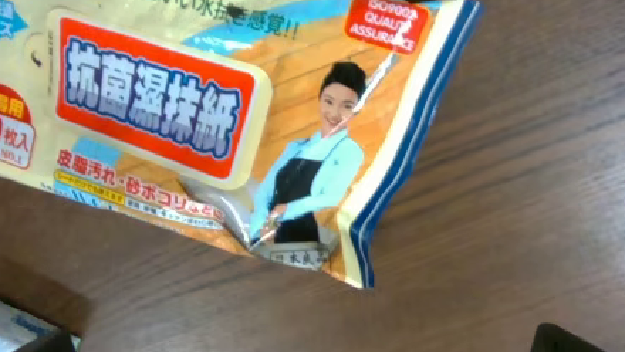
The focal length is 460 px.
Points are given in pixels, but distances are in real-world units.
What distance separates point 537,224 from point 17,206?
0.263 m

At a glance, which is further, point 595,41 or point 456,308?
point 456,308

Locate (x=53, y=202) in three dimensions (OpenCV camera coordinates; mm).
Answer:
(-135, 14, 237)

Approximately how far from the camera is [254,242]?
195 mm

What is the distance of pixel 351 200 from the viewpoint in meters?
0.188

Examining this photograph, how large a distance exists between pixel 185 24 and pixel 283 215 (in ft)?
0.271

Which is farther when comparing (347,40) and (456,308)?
(456,308)

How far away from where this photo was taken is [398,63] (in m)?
0.170

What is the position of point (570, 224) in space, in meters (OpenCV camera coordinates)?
(0.121, 0.023, 0.217)

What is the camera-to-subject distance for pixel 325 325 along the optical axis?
24.4cm

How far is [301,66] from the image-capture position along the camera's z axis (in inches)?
6.70

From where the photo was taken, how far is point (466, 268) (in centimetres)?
22.8

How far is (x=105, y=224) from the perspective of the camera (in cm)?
23.8

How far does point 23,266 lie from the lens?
250 millimetres

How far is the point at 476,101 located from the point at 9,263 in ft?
0.846

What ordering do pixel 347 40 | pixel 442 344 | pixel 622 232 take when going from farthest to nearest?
pixel 442 344 > pixel 622 232 > pixel 347 40

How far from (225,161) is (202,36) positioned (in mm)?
48

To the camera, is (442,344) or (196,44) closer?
(196,44)

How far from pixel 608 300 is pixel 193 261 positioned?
8.25 inches

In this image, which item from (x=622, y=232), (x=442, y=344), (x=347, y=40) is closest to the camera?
(x=347, y=40)

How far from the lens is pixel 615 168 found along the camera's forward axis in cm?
20.7

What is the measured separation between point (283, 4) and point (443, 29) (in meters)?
0.059

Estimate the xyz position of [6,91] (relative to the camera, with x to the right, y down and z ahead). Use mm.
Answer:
(-133, -37, 198)
